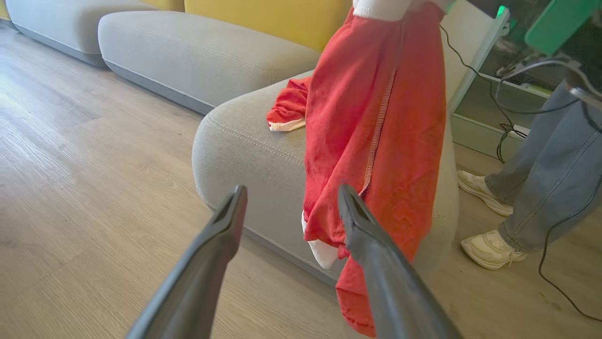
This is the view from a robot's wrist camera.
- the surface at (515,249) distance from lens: 68.8 centimeters.
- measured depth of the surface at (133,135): 92.4 centimeters.
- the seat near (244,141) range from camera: 45.2 centimeters.
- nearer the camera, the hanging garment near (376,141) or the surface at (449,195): The hanging garment near (376,141).
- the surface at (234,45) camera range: 93.2 centimeters.
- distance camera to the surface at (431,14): 17.6 centimeters.
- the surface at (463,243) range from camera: 74.5 centimeters.
